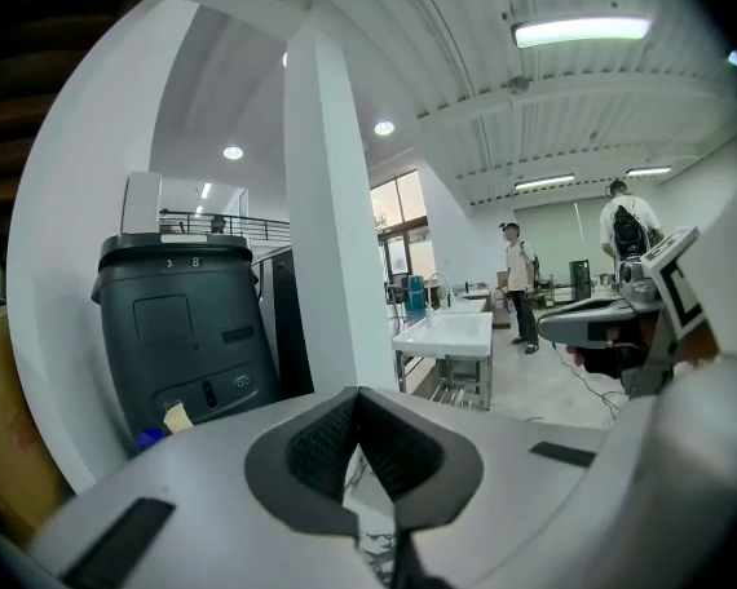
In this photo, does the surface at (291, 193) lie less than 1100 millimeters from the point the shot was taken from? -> yes
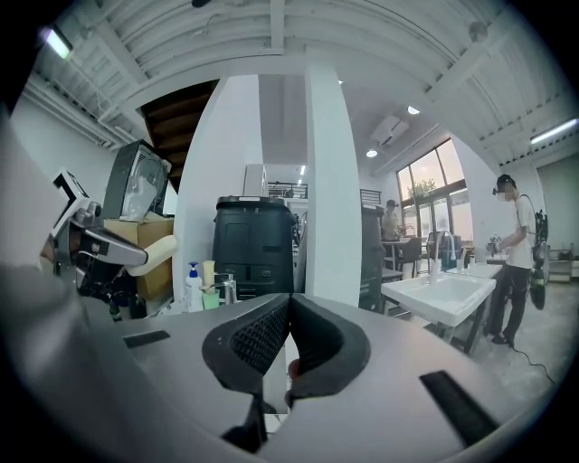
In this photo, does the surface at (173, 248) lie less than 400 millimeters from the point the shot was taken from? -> yes
